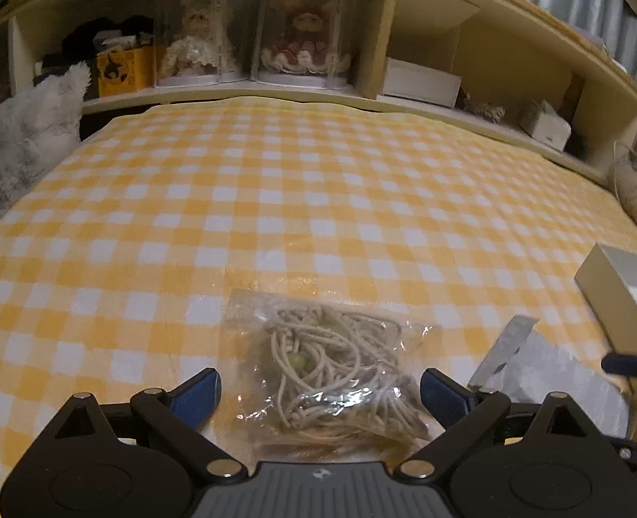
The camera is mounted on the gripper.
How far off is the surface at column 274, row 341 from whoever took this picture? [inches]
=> Approximately 5.9 inches.
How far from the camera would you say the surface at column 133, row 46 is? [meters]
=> Approximately 0.435 meters.
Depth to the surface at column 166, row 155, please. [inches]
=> Approximately 11.8 inches.
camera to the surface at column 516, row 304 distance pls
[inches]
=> Approximately 9.0 inches.
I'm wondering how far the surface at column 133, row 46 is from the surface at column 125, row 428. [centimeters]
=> Approximately 64.0 centimeters.
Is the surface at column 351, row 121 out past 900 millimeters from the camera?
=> Nope.
